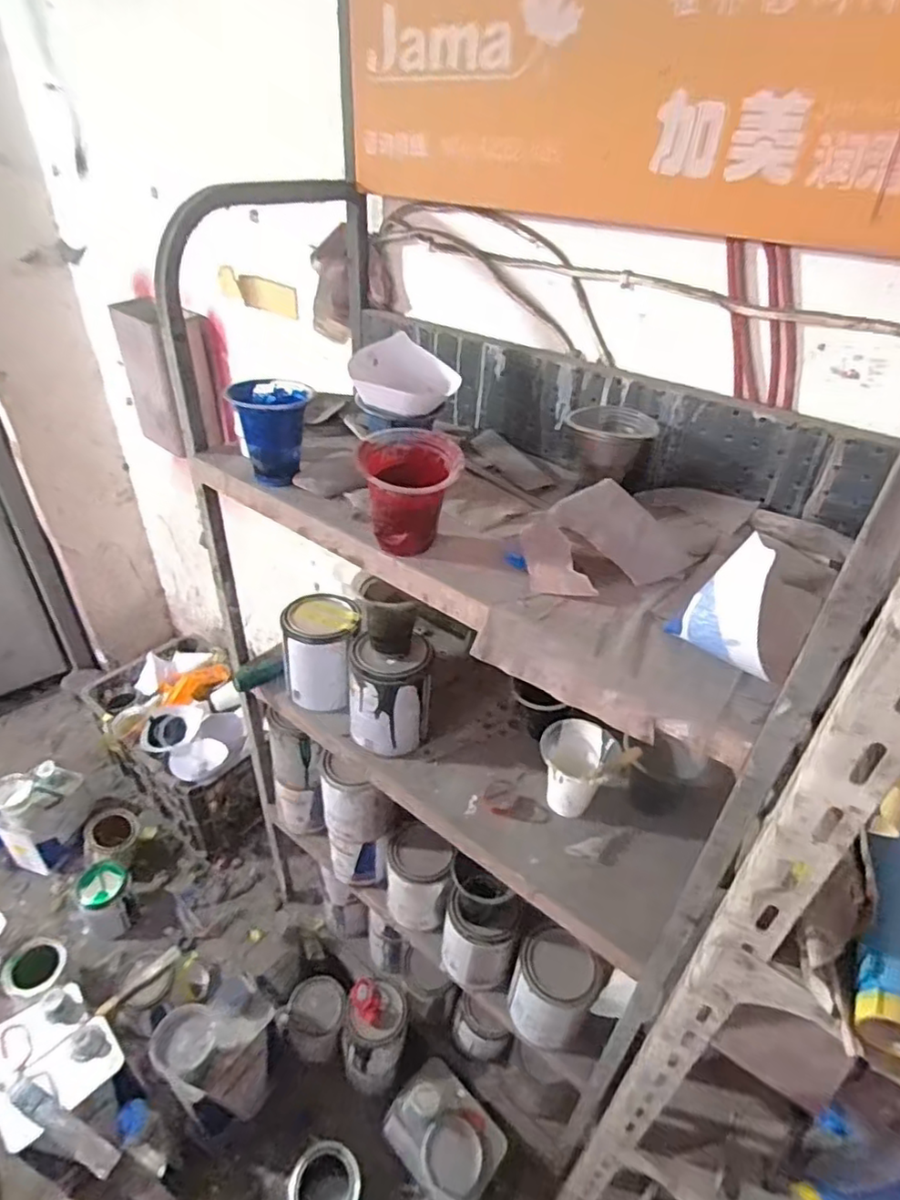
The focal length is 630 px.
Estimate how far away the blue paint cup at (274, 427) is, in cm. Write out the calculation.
Edge pixels: (272, 379), (271, 486)
Actual size ≈ 11.7 cm
Size in the image = √((272 - 271)² + (486 - 379)²) = 107 px
Depth = focal length × actual size / size in the image = 630 × 11.7 / 107 = 68.9 cm
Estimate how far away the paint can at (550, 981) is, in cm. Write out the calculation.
Edge pixels: (575, 939), (524, 1042)
Actual size ≈ 15.6 cm
Size in the image = √((575 - 524)² + (1042 - 939)²) = 115 px
Depth = focal length × actual size / size in the image = 630 × 15.6 / 115 = 85.5 cm
